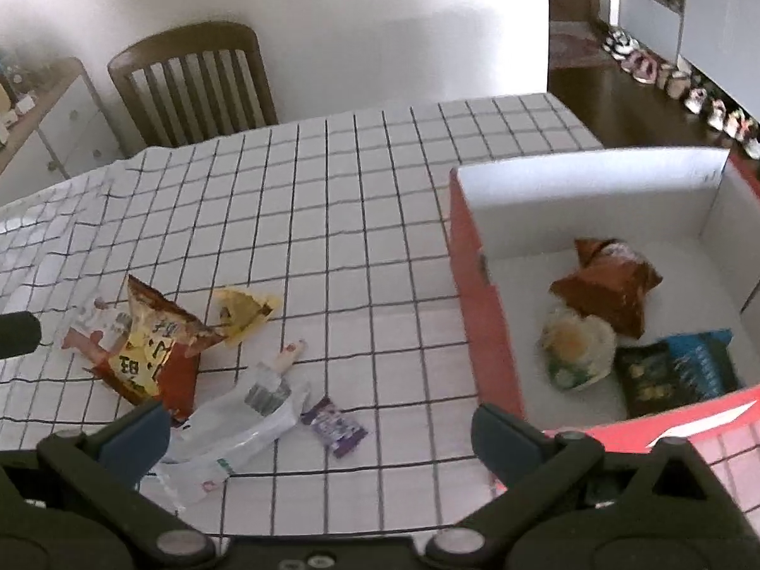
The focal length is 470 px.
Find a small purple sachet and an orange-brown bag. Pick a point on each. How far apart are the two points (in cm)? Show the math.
Small purple sachet: at (336, 426), depth ≈ 32.9 cm
Orange-brown bag: at (608, 284), depth ≈ 29.5 cm
Gap across the image ≈ 22.1 cm
Depth gap = 32.9 - 29.5 = 3.4 cm
Distance = sqrt(gap across the image^2 + depth gap^2) = sqrt(22.1^2 + 3.4^2) = 22.4 cm
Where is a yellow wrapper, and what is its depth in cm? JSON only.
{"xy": [244, 313], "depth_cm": 39.7}
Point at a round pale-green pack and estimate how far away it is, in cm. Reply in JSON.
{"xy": [579, 347], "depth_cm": 29.6}
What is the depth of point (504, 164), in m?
0.32
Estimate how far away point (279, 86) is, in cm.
118.8
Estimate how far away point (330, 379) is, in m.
0.36
